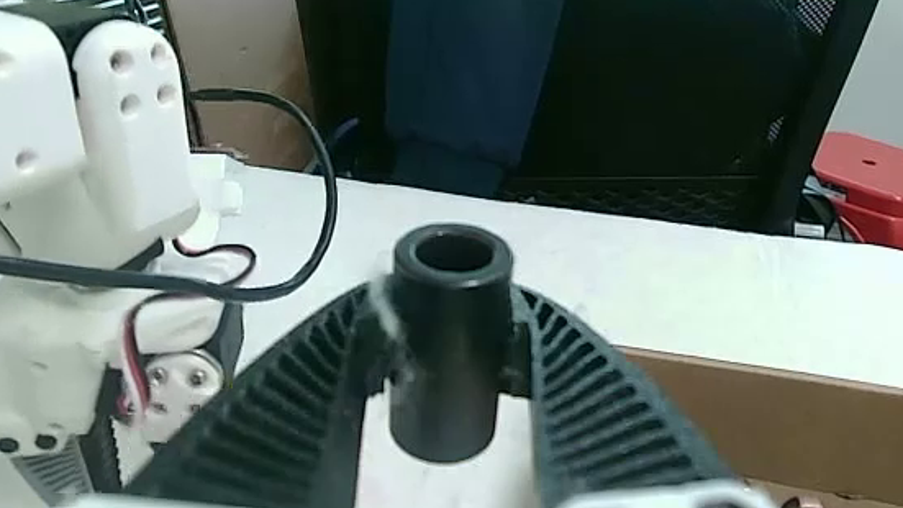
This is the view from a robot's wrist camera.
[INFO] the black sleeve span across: 2 centimetres.
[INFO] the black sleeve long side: 4 centimetres.
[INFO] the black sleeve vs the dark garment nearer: The black sleeve.
